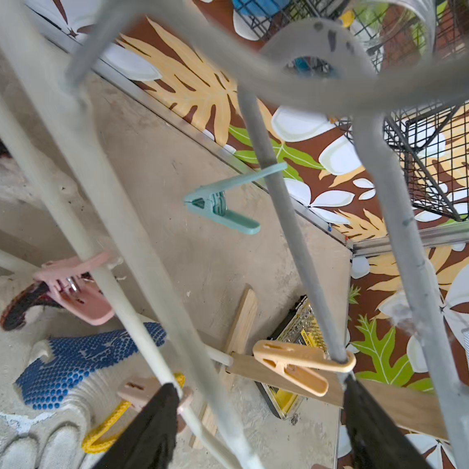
How far away does the blue-dotted glove at x=78, y=362 sit from the point where this was shot in inches? Round it. Tell me briefly.
Answer:
Looking through the camera, the blue-dotted glove at x=78, y=362 is about 11 in away.
Is the blue-dotted glove at x=78, y=362 positioned to the left or right of the gripper in this frame? Tell me briefly.
Answer:
Relative to the end effector, the blue-dotted glove at x=78, y=362 falls on the left.
